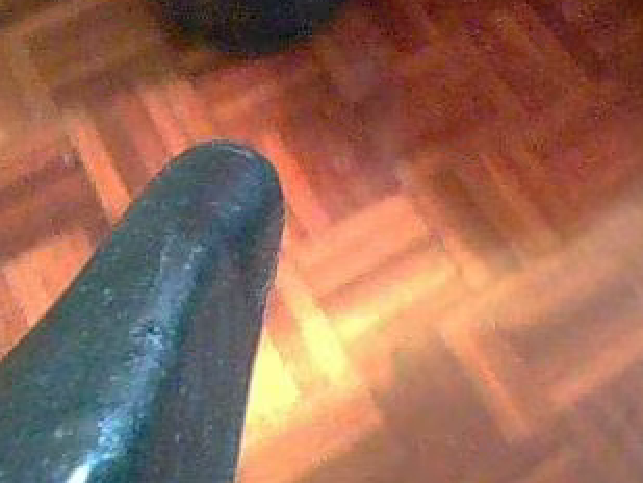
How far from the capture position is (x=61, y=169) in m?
0.867

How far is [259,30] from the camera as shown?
839mm

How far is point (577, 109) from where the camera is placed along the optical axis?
2.696 feet

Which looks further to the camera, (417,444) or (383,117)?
(383,117)

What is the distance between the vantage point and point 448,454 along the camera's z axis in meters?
0.721

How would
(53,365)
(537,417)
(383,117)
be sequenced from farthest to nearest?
(383,117)
(537,417)
(53,365)

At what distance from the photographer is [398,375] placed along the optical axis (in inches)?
29.52

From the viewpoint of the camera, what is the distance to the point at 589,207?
30.88 inches

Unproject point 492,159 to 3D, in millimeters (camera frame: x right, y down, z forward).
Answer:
(169, -81, 814)

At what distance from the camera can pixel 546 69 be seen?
2.762ft

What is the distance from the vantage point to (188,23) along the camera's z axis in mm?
854

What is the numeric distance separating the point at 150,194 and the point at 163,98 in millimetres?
820

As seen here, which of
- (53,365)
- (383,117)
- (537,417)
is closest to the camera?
(53,365)

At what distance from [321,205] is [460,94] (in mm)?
184

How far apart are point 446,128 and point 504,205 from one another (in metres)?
0.101

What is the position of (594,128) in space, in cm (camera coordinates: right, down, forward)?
(27.5, -11.4, 81.2)

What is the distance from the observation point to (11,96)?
904 mm

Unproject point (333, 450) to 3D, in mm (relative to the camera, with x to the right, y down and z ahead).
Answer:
(13, 175, 734)

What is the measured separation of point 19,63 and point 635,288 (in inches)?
26.34

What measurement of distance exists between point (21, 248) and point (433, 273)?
38.8 centimetres

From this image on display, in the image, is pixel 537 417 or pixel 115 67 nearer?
pixel 537 417

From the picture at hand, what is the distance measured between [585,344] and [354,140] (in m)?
0.299

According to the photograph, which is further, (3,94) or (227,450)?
(3,94)
